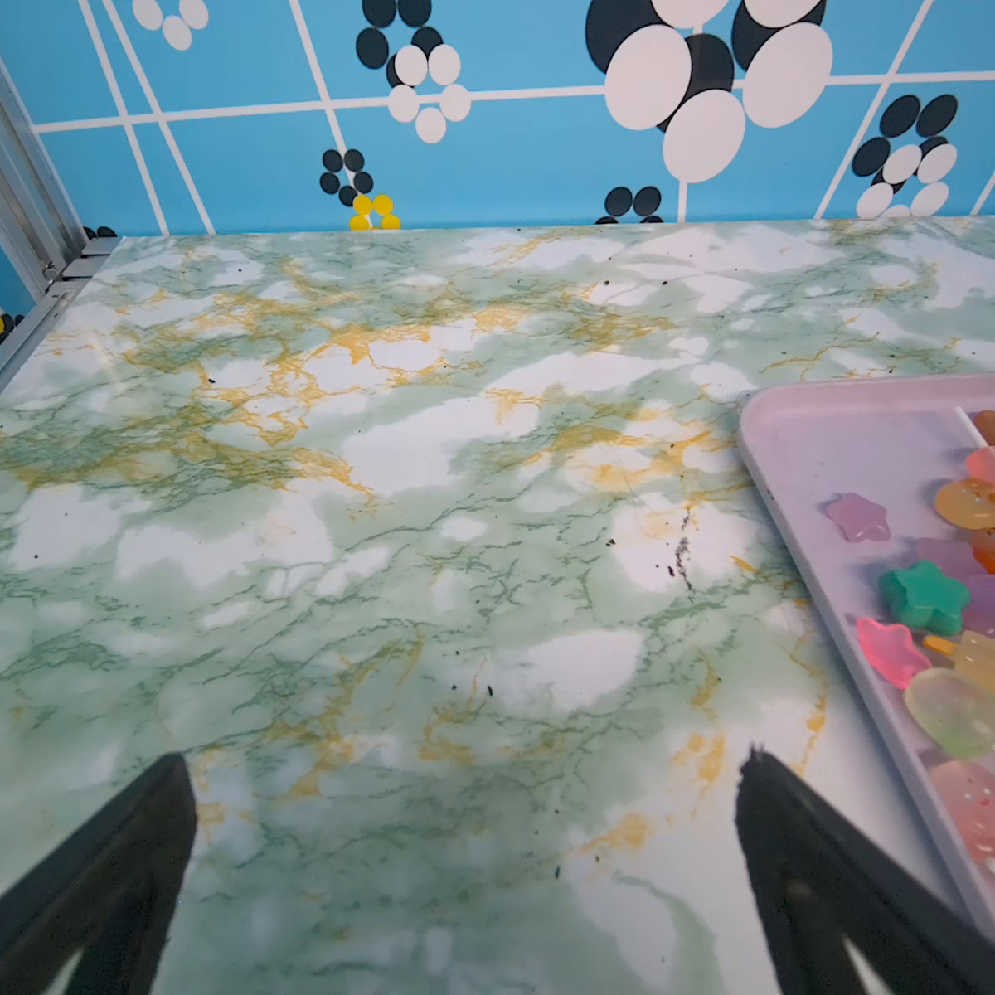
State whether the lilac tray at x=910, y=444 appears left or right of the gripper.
Right
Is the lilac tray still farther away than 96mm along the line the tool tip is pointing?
Yes
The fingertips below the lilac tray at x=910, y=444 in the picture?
Yes
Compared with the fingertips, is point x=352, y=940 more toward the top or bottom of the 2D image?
Bottom
